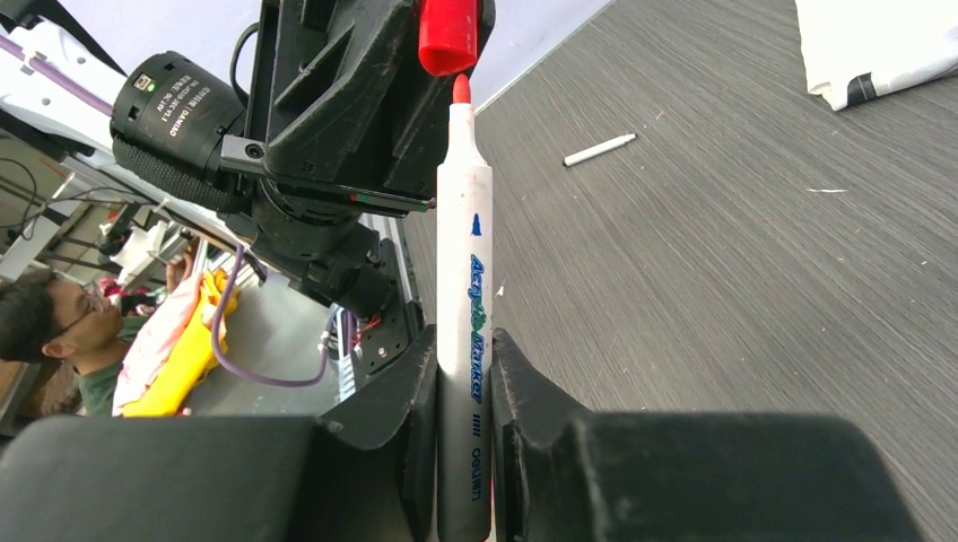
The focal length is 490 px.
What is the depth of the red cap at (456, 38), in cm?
10.1
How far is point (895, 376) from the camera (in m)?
0.288
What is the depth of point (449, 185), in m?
0.110
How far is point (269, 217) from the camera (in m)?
0.253
